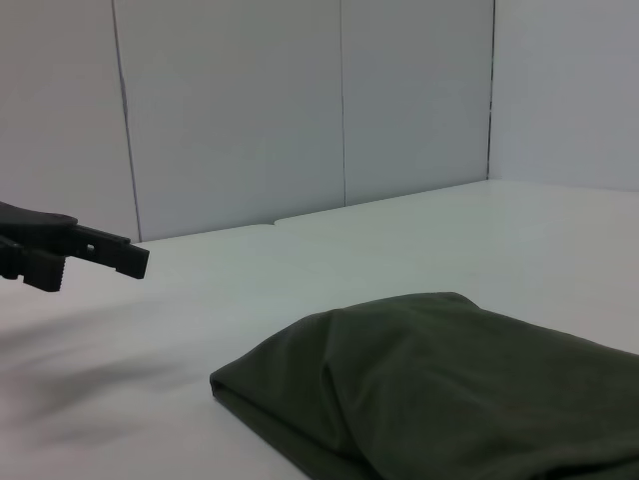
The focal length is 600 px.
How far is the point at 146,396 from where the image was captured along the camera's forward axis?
41.0cm

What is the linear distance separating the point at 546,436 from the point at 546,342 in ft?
0.43

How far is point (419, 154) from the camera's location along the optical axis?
118.9cm

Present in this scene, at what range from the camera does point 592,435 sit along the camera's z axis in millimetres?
326

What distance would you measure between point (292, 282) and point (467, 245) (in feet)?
0.82

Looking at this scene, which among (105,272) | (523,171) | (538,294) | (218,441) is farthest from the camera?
(523,171)

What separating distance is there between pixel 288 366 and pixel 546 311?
25.7 centimetres

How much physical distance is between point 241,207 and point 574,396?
67.7 cm

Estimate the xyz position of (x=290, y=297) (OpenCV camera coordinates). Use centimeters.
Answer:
(-3.6, 5.6, 60.4)

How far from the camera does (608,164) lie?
44.06 inches

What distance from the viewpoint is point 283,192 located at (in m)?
1.01

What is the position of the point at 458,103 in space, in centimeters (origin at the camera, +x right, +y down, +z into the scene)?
(26.9, -27.8, 122.7)

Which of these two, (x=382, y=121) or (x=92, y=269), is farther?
(x=382, y=121)

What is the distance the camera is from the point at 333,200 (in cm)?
108.0

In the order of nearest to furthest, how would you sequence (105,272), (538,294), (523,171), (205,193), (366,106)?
(538,294), (105,272), (205,193), (366,106), (523,171)

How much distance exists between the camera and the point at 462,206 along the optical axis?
3.410 ft

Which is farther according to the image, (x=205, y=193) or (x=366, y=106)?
(x=366, y=106)

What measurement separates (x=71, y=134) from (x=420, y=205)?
574 millimetres

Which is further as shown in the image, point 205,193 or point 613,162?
point 613,162

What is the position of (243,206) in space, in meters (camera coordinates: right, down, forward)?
(-0.132, -0.056, 0.967)

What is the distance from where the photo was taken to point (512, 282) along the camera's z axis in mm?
615

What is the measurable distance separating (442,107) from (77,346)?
897 mm

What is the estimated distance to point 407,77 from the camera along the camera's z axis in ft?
3.72
